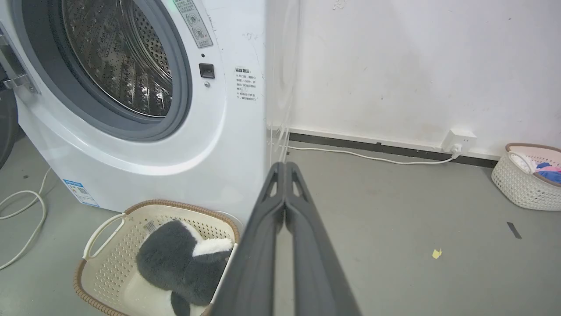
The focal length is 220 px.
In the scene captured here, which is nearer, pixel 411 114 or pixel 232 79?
pixel 232 79

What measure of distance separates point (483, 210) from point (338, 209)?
525mm

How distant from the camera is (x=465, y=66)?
69.6 centimetres

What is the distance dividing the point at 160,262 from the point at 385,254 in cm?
57.8

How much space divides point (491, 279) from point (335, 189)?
19.30 inches

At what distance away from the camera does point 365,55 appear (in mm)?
727

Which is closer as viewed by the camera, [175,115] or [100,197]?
[175,115]

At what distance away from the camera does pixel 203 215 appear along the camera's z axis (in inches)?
20.37

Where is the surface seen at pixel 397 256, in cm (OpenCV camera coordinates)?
(33.4, 29.0, 59.7)

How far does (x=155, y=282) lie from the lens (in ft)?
1.481

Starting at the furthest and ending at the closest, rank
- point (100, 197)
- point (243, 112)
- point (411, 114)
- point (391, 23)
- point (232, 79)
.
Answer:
point (411, 114) → point (391, 23) → point (100, 197) → point (243, 112) → point (232, 79)

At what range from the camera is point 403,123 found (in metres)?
0.845

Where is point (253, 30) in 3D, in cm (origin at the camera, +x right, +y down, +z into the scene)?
(-3.2, -15.5, 26.8)

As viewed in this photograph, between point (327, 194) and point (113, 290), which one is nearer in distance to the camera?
point (113, 290)

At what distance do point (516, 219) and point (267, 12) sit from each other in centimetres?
103.0

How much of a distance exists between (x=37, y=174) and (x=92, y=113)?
2.051ft

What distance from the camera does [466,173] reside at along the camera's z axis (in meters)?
0.871

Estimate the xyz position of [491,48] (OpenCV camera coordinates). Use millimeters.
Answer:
(680, -340, 652)

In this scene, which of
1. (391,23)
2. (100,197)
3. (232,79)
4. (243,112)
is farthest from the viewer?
(391,23)

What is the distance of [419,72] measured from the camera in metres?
0.729

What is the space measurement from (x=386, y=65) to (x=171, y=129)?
70.8cm

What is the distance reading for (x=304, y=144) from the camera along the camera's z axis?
0.976 metres

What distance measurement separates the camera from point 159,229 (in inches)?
19.37
